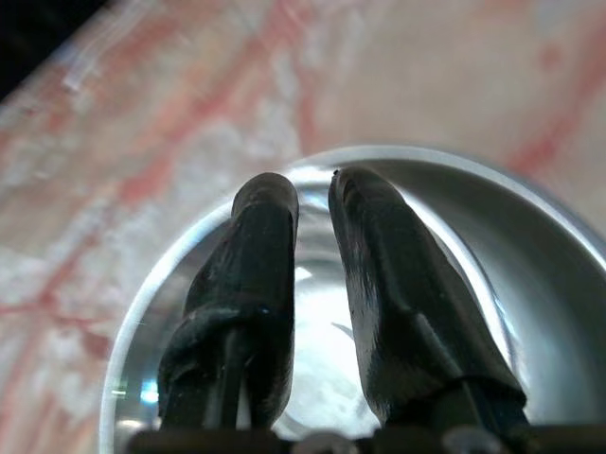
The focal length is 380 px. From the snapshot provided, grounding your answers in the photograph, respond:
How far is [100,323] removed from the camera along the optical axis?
0.266 metres

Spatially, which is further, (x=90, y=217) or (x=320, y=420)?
(x=90, y=217)

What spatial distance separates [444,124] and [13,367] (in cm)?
34.9

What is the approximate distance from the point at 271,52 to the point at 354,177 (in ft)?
0.790

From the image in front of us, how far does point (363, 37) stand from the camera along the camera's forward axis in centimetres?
25.3

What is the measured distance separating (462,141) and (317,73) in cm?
11.7

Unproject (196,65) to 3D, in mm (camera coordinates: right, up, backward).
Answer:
(-100, 147, -351)

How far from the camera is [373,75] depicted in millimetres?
232

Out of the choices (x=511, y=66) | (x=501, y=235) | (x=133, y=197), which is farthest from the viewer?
(x=133, y=197)

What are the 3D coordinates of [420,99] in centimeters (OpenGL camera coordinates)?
(6.5, 6.8, -20.7)

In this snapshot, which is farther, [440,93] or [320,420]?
[440,93]

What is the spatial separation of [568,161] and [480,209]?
0.184ft

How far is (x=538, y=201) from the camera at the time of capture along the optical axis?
12.8 cm

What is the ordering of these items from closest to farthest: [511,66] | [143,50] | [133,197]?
1. [511,66]
2. [133,197]
3. [143,50]

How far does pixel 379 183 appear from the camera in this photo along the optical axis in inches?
3.27

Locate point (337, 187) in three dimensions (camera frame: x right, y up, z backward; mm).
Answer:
(9, 9, -94)

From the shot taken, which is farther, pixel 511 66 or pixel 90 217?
pixel 90 217

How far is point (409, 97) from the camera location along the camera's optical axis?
21.2 centimetres

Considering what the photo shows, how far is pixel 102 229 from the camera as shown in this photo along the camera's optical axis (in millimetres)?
309

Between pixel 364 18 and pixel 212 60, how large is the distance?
147mm

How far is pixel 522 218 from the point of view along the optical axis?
13.1cm

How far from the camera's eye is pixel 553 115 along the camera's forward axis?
0.179 m

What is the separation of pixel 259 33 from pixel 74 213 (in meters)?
0.230
